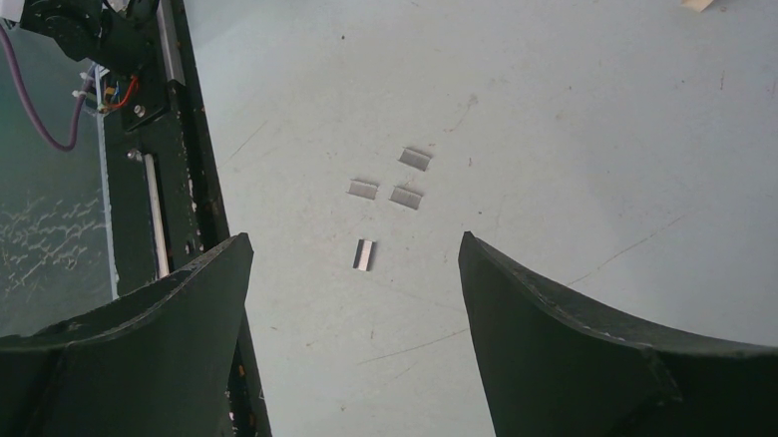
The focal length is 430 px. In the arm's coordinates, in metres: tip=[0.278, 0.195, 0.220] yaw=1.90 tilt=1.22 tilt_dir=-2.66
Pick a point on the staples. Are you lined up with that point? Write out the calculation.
Staples: pixel (405, 197)
Going straight down, the gripper lands at: (455, 293)
Gap right in the picture ≈ -0.038 m
Gap up in the picture ≈ 0.083 m
Picture right, in the arm's axes = (cos(yaw), sin(yaw)) = (cos(1.90), sin(1.90)) = (-0.323, 0.946)
Picture up, in the arm's axes = (-sin(yaw), cos(yaw)) = (-0.946, -0.323)
Move = gap right · picture right + gap up · picture up = -0.038 · (-0.323, 0.946) + 0.083 · (-0.946, -0.323) = (-0.066, -0.063) m
Target = tip + move = (0.278, 0.195) + (-0.066, -0.063) = (0.212, 0.132) m
Length of the move = √((-0.066)² + (-0.063)²) = 0.091 m
Lined up (within 0.02 m)? 0.091 ≥ 0.02, so no
